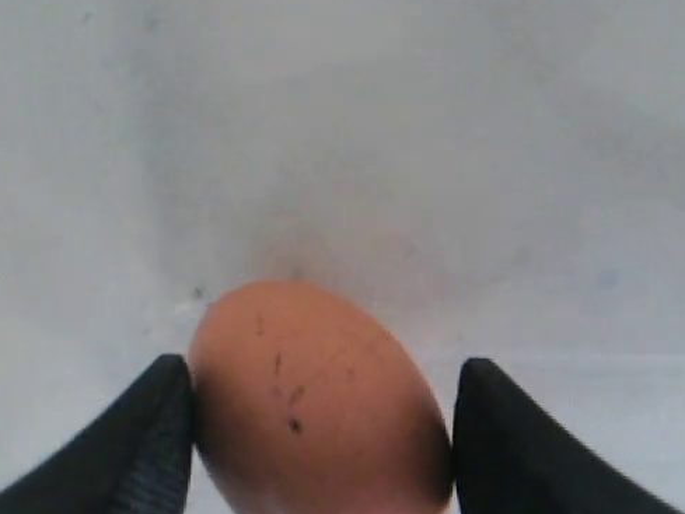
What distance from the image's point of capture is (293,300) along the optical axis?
0.117m

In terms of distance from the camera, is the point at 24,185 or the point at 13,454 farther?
the point at 13,454

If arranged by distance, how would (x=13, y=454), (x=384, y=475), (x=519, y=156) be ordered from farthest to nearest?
(x=13, y=454) → (x=519, y=156) → (x=384, y=475)

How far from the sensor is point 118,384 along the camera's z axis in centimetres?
16.5

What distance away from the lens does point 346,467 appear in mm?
105

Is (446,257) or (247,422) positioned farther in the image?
(446,257)

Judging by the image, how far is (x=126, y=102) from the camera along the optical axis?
5.23 inches

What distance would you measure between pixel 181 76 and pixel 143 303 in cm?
5.3

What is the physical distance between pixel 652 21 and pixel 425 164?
44 millimetres

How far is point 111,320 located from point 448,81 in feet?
0.299

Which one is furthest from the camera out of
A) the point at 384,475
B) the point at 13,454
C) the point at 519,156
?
the point at 13,454

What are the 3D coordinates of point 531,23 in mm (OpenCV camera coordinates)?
(32, -40, 116)

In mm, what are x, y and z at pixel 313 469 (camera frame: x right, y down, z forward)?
(-4, 32, 106)

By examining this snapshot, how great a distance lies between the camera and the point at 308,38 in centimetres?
12.2

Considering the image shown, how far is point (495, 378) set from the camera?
0.357 ft

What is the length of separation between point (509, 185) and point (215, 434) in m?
0.069

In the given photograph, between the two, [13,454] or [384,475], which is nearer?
[384,475]

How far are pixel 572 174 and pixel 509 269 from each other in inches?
0.89

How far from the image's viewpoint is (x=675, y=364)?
143 millimetres

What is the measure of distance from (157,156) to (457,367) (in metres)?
0.077

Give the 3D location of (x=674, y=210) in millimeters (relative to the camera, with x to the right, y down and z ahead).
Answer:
(61, -9, 128)

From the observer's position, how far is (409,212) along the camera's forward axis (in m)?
0.135

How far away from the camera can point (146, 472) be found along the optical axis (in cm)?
9.2
